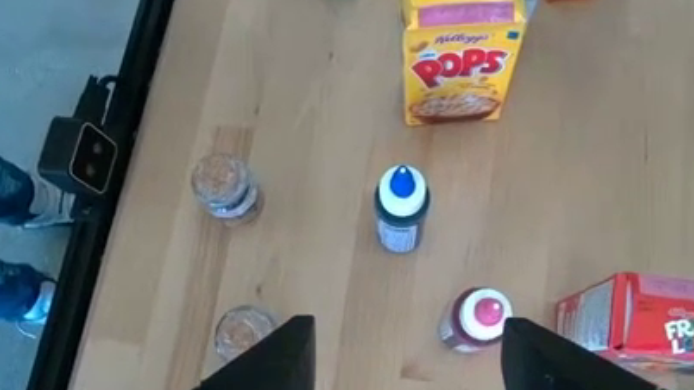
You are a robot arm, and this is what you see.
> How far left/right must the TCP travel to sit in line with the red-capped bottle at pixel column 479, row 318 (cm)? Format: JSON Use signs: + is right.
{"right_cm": 5.3}
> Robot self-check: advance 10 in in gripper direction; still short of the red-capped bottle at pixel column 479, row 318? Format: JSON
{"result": false}
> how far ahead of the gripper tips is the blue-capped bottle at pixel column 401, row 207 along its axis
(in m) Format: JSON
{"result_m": 0.217}
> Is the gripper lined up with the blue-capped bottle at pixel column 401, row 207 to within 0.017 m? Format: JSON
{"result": false}
